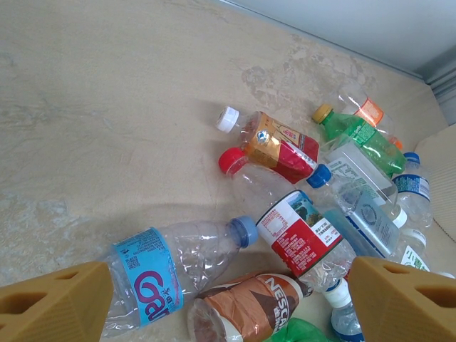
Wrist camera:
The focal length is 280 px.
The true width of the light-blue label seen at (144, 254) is 3.5 cm.
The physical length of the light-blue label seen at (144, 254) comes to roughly 6.8 cm.
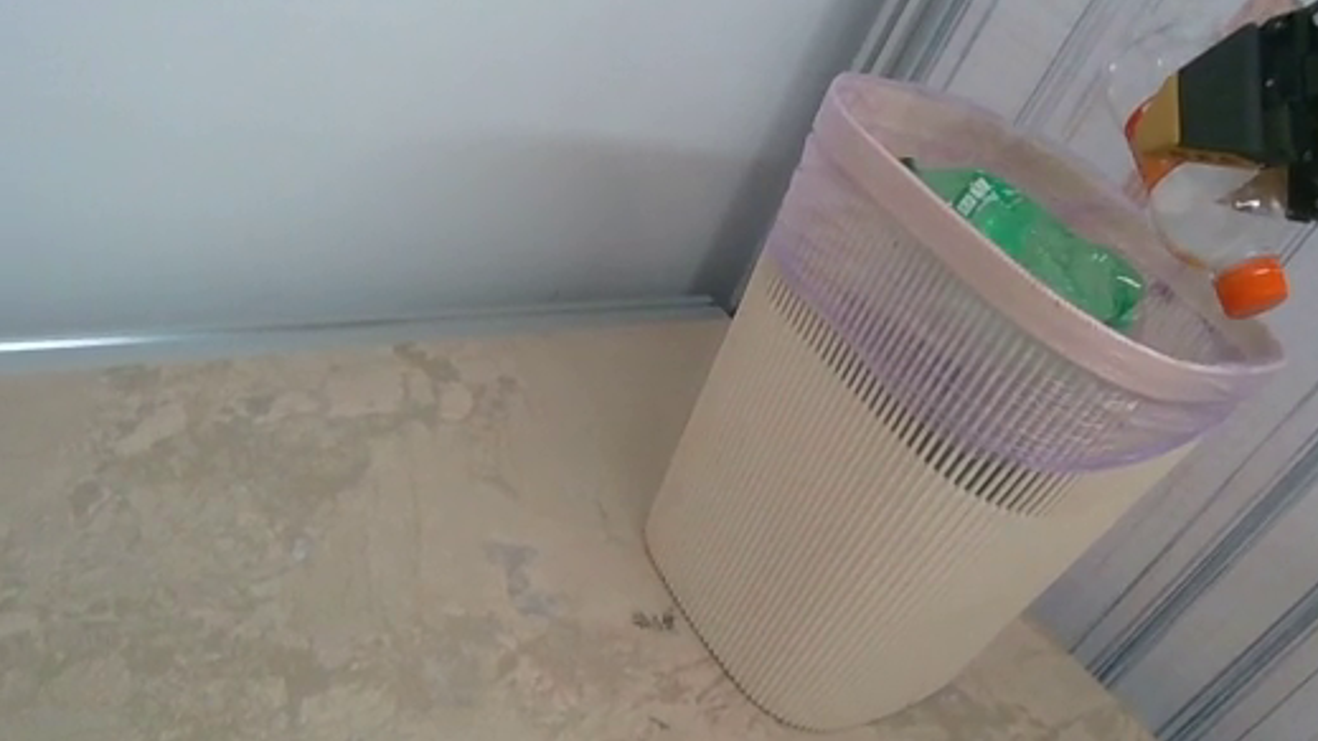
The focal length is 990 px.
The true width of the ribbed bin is 23.3 cm.
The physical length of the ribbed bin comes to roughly 36.6 cm.
